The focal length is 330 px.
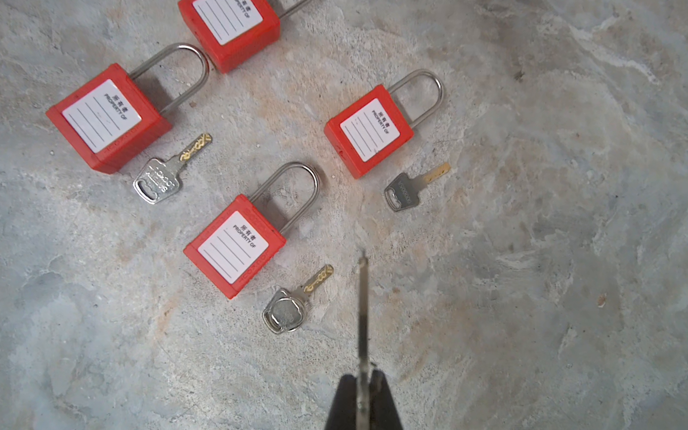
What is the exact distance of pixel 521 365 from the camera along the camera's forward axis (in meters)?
0.246

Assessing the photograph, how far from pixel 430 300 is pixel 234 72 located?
0.198 m

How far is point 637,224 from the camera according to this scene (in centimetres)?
26.6

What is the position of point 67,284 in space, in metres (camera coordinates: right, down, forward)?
(-0.162, 0.038, 0.202)

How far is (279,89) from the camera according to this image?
0.224 m

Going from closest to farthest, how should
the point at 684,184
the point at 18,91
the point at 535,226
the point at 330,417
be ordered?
the point at 330,417 → the point at 18,91 → the point at 535,226 → the point at 684,184

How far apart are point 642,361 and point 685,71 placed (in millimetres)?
234

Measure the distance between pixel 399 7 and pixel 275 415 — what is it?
27.5cm

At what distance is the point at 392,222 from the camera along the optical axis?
233mm

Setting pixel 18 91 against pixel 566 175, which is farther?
pixel 566 175

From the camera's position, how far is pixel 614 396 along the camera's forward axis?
258 millimetres

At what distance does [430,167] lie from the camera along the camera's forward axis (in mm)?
239

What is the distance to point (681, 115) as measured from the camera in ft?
0.907

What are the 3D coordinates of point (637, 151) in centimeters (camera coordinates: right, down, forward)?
(24.4, -4.9, 26.8)

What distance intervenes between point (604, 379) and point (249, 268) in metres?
0.281

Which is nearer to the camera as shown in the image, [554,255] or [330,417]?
[330,417]

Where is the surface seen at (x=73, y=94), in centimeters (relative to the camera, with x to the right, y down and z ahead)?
(-14.8, -6.2, 18.7)

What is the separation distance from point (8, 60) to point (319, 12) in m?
0.187

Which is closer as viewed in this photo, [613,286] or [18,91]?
[18,91]

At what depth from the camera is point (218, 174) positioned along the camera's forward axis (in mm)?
217

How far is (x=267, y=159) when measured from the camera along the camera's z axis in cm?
22.1

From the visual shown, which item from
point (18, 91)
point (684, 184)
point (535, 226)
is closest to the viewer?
point (18, 91)

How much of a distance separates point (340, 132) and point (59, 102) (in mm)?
168
